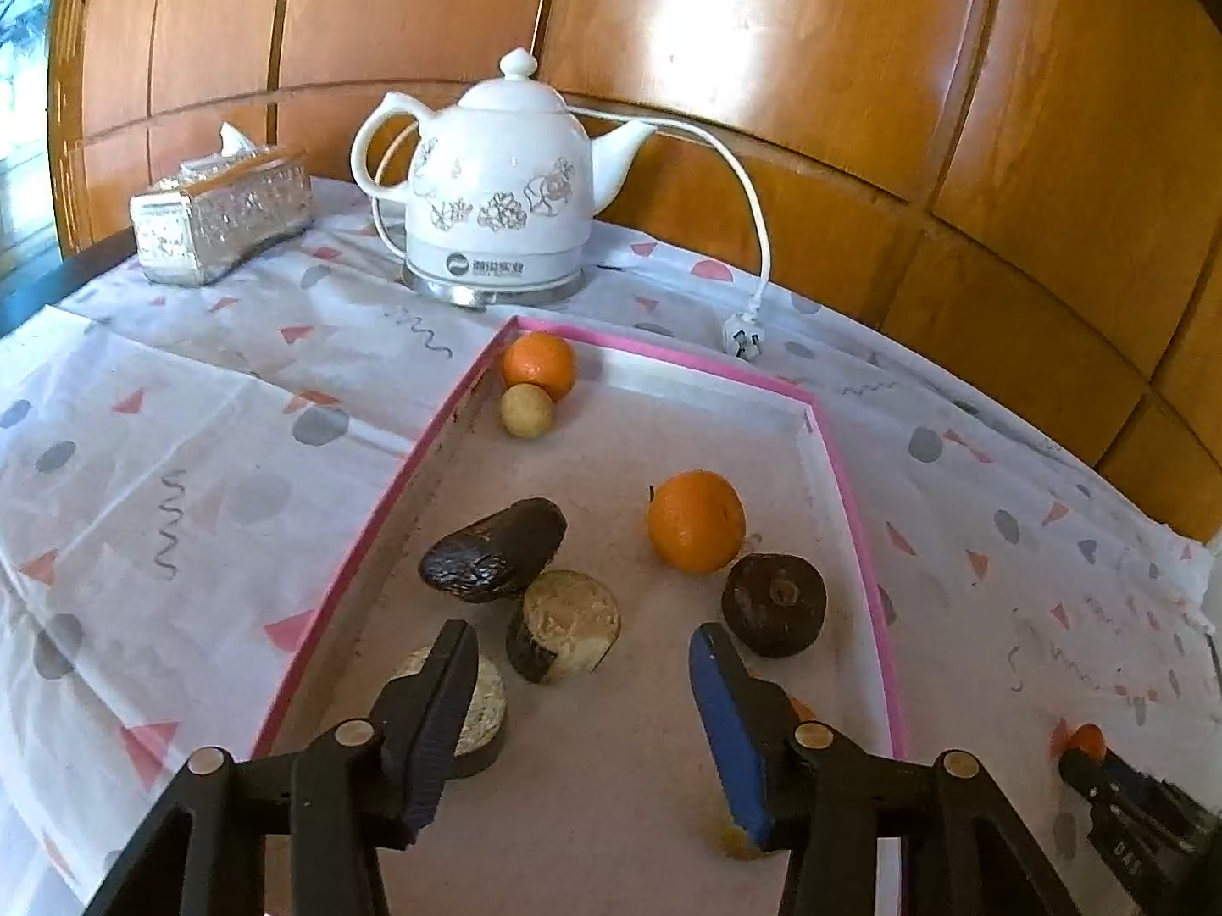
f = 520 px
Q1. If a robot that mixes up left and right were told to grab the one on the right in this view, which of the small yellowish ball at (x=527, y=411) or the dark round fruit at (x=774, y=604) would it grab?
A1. the small yellowish ball

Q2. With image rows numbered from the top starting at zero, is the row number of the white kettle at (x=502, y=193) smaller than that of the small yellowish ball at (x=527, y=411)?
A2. yes

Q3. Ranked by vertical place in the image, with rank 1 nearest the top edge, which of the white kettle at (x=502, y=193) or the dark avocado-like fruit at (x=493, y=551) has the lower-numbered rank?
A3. the white kettle

